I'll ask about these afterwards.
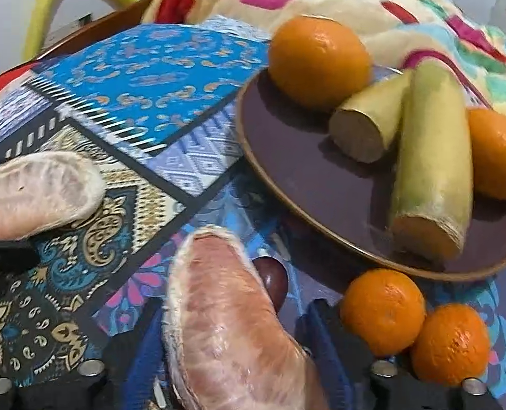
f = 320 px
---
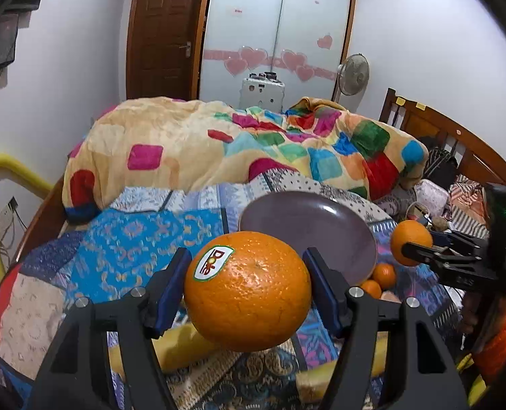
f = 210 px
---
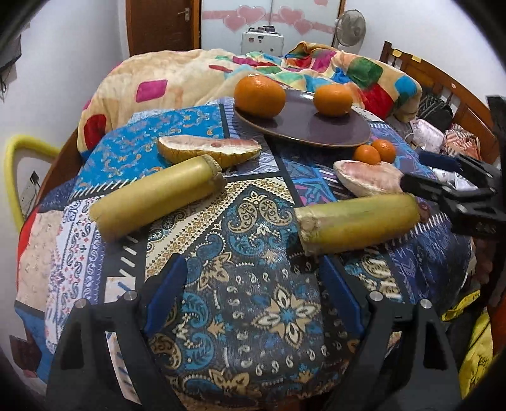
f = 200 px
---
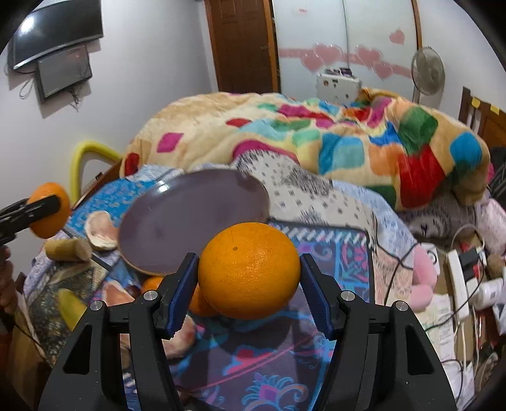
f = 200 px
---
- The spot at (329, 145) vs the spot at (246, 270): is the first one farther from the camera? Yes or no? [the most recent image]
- Yes.
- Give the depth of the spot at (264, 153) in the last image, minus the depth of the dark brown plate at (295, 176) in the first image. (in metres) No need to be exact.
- 0.23 m.
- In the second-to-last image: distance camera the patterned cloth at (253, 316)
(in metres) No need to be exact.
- 0.10 m.
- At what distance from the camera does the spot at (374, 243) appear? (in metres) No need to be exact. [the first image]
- 0.13 m.
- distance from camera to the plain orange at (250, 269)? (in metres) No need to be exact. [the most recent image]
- 0.09 m.
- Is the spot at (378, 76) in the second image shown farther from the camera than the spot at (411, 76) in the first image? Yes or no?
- Yes.
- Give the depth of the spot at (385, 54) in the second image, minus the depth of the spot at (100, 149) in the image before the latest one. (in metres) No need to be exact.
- 0.97 m.
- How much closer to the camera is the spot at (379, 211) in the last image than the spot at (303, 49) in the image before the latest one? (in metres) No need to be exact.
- 0.49 m.
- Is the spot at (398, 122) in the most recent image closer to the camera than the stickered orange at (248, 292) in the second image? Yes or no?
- No.
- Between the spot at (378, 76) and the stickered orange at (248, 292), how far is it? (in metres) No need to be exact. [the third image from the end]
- 2.08 m.
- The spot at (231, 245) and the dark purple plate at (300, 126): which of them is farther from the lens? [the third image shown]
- The dark purple plate at (300, 126).
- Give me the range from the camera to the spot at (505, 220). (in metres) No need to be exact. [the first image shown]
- 0.15 m.
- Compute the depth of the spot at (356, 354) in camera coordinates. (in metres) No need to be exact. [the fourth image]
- 0.04 m.
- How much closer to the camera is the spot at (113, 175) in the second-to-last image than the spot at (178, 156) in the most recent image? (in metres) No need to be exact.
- 0.34 m.
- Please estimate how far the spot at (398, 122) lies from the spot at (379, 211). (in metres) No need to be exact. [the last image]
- 0.35 m.
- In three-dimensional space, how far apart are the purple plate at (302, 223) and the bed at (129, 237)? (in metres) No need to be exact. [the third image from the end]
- 0.24 m.
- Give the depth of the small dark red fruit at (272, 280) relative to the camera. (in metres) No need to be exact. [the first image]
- 0.12 m.
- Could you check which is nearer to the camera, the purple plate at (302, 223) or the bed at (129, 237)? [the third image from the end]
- The bed.
